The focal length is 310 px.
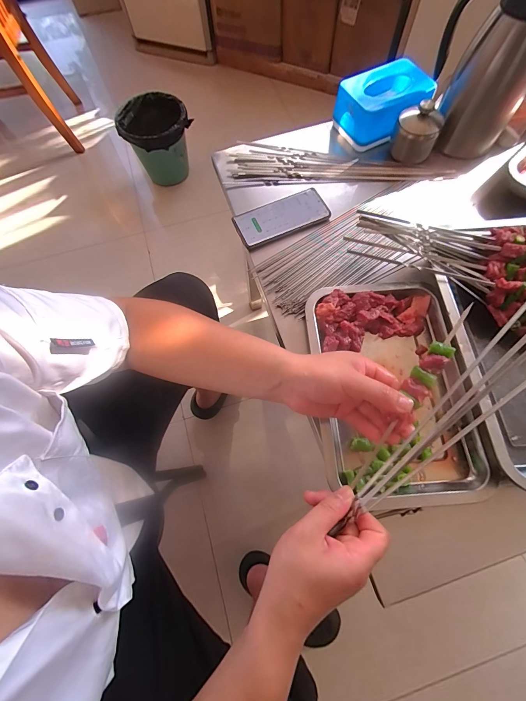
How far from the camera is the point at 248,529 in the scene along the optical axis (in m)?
0.842

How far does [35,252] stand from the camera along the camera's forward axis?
126.6cm

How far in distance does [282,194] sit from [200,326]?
371mm

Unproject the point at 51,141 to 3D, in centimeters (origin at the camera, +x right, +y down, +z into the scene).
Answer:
(-103.0, -101.7, 150.5)

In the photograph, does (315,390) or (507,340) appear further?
(507,340)

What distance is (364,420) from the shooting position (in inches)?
14.39

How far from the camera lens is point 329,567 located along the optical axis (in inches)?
10.69

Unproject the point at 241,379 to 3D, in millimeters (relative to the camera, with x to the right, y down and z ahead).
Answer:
(-25, 34, 370)

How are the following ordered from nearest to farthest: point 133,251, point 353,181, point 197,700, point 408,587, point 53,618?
point 53,618 → point 197,700 → point 408,587 → point 353,181 → point 133,251

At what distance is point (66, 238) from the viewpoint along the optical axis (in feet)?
4.348

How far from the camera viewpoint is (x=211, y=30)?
1670 millimetres

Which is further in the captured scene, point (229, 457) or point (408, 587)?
point (229, 457)

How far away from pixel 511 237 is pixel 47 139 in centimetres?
196.4

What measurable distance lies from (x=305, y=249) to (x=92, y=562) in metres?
0.500

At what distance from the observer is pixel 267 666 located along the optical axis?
256mm

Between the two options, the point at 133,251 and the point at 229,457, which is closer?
the point at 229,457

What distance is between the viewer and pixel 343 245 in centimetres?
52.5

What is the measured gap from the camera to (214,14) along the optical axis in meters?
1.454

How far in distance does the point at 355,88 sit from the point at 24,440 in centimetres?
74.5

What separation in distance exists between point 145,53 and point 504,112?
2.167 meters

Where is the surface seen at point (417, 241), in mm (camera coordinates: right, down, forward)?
(236, -168, 474)

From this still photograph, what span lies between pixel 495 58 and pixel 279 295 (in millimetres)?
513

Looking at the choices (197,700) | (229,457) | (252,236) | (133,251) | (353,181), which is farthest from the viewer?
(133,251)
